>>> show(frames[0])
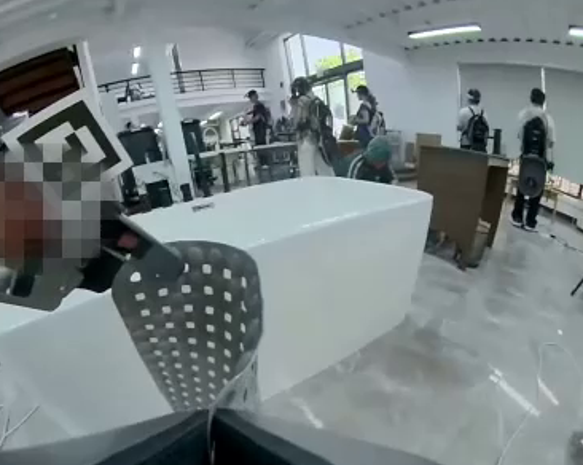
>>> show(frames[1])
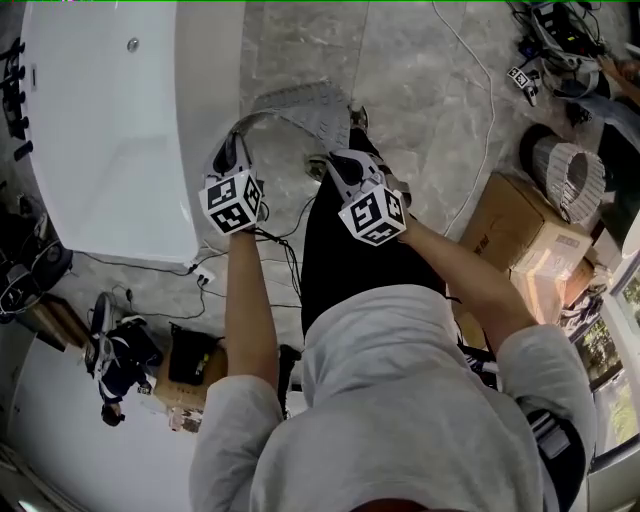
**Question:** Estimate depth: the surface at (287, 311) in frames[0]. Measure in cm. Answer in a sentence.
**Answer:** Seen from the camera, the surface at (287, 311) in frames[0] lies at a depth of 62.1 centimetres.

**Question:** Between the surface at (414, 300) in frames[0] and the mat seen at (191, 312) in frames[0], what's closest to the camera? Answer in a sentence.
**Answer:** Comparing the surface at (414, 300) in frames[0] and the mat seen at (191, 312) in frames[0], the smaller distance from the camera belongs to the mat seen at (191, 312) in frames[0].

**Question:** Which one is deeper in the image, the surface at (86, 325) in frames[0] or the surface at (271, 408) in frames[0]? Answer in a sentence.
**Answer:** Of the surface at (271, 408) in frames[0] and the surface at (86, 325) in frames[0], the one sitting further away is the surface at (271, 408) in frames[0].

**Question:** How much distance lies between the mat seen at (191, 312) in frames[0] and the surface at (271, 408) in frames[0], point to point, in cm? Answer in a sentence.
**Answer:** As the crow flies, the mat seen at (191, 312) in frames[0] to the surface at (271, 408) in frames[0] is 65.2 centimetres.

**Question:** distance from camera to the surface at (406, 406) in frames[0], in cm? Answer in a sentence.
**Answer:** The camera is separated from the surface at (406, 406) in frames[0] by 68.9 centimetres.

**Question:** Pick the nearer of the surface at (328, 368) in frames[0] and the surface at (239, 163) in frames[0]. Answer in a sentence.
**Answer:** Checking the surface at (328, 368) in frames[0] against the surface at (239, 163) in frames[0], the one with less depth is the surface at (328, 368) in frames[0].

